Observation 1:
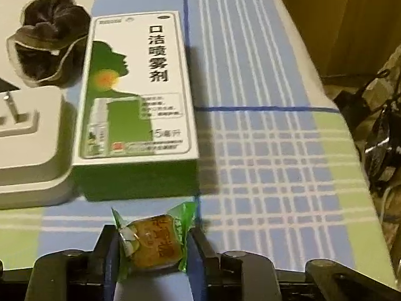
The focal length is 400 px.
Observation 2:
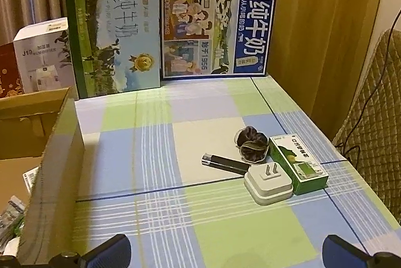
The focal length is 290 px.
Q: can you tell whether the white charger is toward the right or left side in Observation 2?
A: Right.
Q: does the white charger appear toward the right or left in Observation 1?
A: Left.
